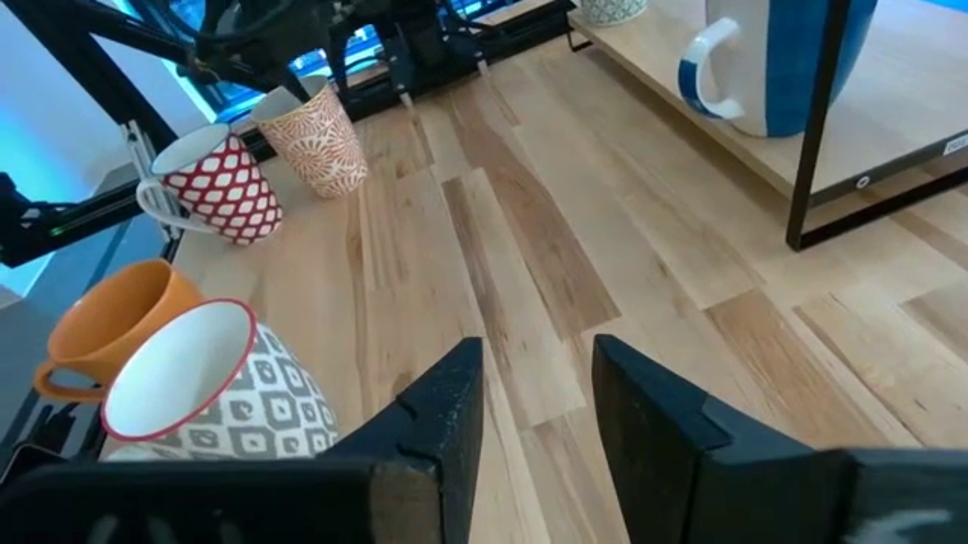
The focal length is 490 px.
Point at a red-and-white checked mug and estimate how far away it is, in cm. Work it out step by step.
Location: (206, 171)
Opposite edges: (171, 143), (238, 244)
Apparent span = sqrt((238 - 171)**2 + (244 - 143)**2) = 121 px
True span ~ 11.5 cm
Depth = focal length * true span / apparent span = 490 * 11.5 / 121 = 46.6 cm
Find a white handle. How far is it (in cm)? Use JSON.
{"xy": [720, 30], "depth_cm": 27.1}
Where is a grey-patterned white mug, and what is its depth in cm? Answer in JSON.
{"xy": [217, 398], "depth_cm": 23.0}
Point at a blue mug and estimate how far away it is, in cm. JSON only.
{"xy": [758, 44], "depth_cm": 26.8}
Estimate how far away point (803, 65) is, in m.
0.272
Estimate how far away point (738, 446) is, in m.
0.061
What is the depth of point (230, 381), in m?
0.235
